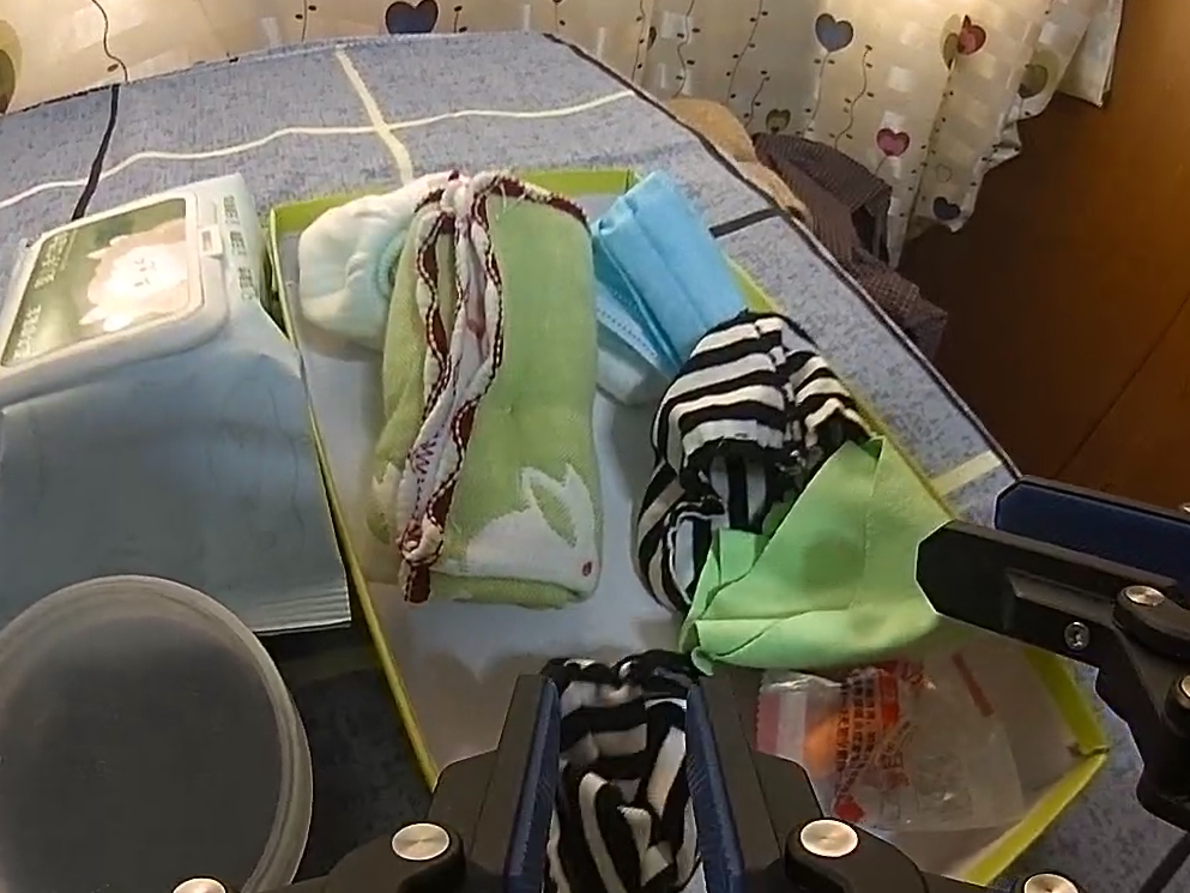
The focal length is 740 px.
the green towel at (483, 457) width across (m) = 0.054
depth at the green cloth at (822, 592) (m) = 0.172
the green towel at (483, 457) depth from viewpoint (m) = 0.167
